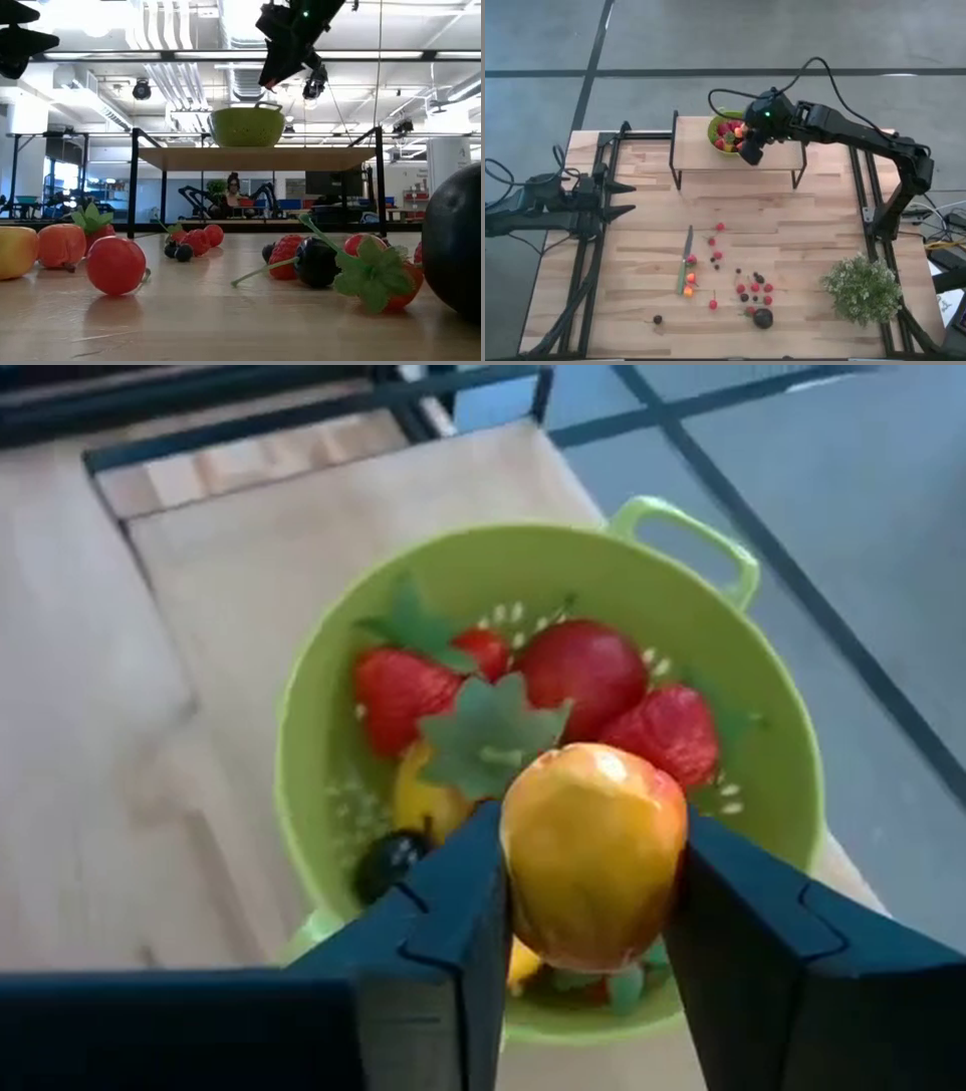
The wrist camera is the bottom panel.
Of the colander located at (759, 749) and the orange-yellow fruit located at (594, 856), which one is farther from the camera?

the colander

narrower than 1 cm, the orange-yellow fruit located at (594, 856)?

no

